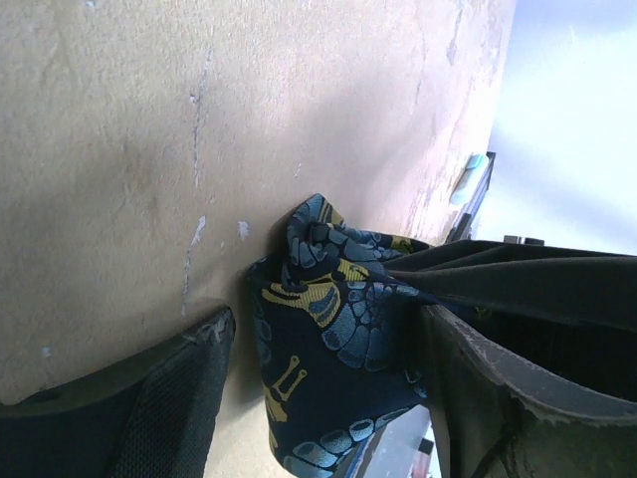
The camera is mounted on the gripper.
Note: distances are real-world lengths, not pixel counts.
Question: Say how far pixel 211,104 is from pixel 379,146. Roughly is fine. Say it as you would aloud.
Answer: Fourteen centimetres

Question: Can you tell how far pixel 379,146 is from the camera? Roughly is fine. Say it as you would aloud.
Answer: Twenty-four centimetres

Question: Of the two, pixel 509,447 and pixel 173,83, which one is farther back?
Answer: Pixel 173,83

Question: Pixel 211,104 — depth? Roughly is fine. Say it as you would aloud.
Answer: Twelve centimetres

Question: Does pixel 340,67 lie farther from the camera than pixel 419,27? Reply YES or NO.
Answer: NO

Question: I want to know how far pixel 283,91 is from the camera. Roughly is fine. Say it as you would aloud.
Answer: Fifteen centimetres

